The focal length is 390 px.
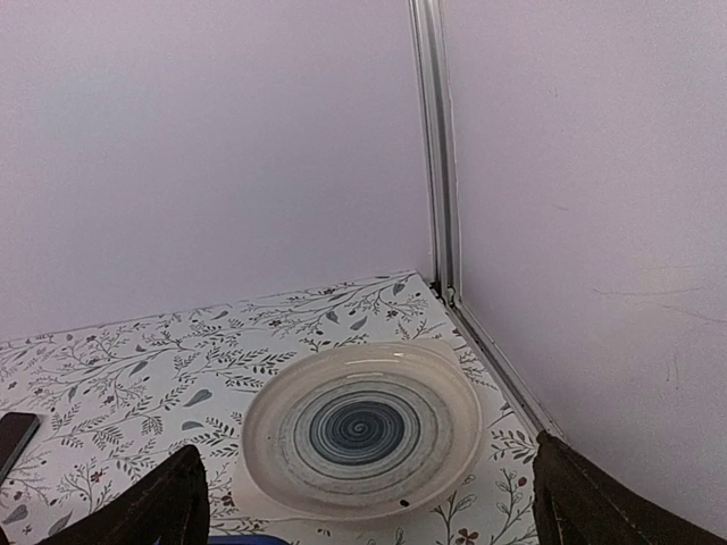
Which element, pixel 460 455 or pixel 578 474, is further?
pixel 460 455

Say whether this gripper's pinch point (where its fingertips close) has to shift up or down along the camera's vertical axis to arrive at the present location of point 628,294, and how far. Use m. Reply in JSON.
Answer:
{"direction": "up", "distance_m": 0.037}

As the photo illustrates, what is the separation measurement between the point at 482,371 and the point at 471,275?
18.1 cm

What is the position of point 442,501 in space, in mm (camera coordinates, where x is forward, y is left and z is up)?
(222, -51, -153)

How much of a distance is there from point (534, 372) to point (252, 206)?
0.39 meters

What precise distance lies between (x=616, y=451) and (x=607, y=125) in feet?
0.75

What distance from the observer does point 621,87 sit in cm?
17.3

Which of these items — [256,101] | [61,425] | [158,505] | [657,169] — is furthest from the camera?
[256,101]

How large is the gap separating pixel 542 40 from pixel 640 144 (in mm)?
119

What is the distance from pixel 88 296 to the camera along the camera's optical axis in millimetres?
487

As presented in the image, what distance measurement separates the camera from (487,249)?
1.394 ft

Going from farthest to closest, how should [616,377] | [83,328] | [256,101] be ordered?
[83,328] > [256,101] > [616,377]

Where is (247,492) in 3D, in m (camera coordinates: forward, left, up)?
(0.215, 0.077, -0.144)

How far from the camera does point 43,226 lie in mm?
434

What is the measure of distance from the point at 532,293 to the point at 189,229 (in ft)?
1.39

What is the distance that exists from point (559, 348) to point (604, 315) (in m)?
0.08

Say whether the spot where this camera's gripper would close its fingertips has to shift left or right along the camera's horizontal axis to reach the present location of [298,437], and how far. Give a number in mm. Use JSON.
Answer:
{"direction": "left", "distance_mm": 53}

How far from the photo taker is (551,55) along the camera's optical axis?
0.754 ft

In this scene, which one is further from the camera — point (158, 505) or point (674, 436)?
point (674, 436)

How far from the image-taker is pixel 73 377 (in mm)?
384

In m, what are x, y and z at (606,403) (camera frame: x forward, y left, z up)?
(0.238, -0.179, -0.099)

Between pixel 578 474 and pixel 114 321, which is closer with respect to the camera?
pixel 578 474

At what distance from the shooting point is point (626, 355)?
0.701ft

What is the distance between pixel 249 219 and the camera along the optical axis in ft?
1.61

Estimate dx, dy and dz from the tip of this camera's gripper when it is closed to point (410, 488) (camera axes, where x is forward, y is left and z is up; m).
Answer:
(0.132, -0.029, -0.091)

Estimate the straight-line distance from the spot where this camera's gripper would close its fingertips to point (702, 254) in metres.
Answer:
0.19

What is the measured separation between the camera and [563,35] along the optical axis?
208 millimetres
